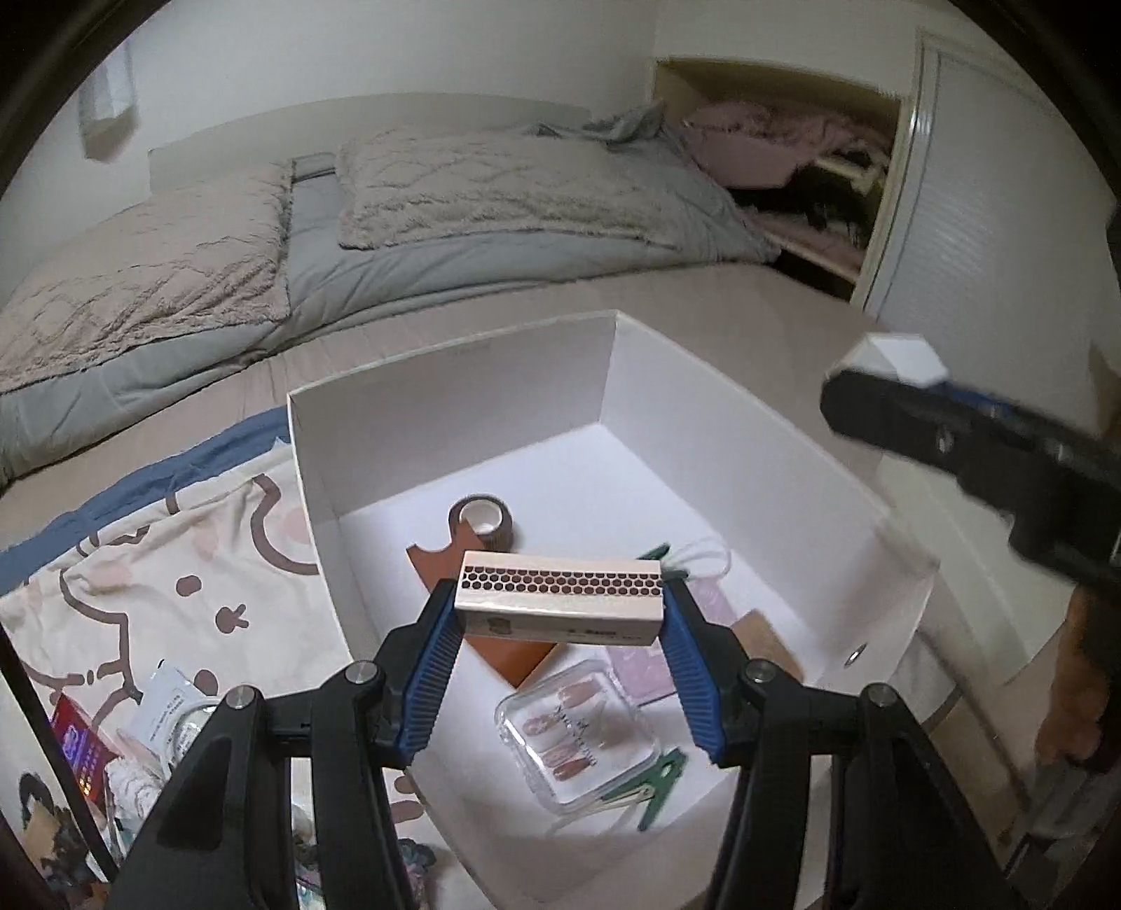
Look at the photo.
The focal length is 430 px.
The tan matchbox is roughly 23 mm across.
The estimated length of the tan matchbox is 55 mm.
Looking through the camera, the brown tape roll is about 299 mm away.
